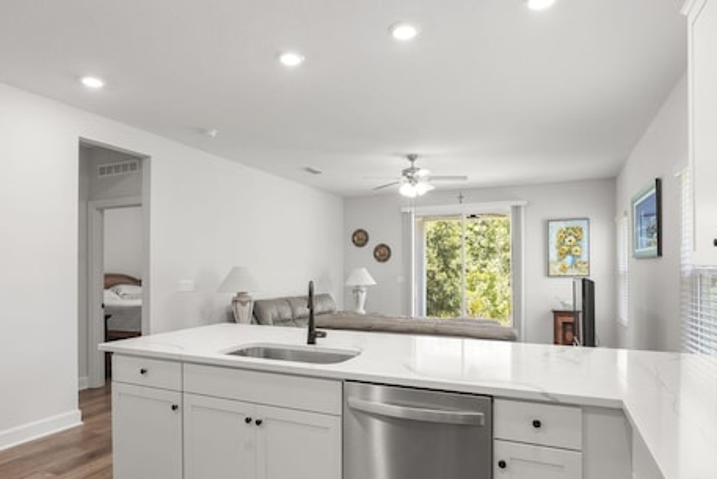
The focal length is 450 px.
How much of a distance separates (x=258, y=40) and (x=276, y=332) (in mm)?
1743

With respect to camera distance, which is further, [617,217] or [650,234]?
[617,217]

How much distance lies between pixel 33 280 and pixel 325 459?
2.85 meters

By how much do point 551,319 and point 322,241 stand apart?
3.81 m

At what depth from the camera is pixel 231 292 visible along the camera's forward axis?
16.8 ft

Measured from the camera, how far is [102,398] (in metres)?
4.39

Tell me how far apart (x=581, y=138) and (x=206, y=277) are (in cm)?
415

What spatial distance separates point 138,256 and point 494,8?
6.57m

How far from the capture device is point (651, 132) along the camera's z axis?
4.06 metres

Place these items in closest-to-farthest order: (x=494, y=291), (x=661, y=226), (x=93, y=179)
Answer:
(x=661, y=226) → (x=93, y=179) → (x=494, y=291)

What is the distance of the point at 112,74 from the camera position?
3.08 m

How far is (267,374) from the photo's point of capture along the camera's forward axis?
1.96 metres

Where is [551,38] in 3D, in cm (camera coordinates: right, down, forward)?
(107, -111, 264)

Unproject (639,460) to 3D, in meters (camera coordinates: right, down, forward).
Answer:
(0.81, 0.65, 1.29)

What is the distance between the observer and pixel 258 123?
410cm

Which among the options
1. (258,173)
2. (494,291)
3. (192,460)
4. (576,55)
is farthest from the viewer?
(494,291)

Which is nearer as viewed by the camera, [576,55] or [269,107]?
[576,55]

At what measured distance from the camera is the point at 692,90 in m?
1.76

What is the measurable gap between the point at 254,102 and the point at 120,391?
7.60ft

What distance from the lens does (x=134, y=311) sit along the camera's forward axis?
5.51m

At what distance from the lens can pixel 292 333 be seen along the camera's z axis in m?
2.83

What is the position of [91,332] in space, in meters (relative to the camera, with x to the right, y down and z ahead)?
(-2.88, 1.01, 4.75)

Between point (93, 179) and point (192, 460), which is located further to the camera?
point (93, 179)
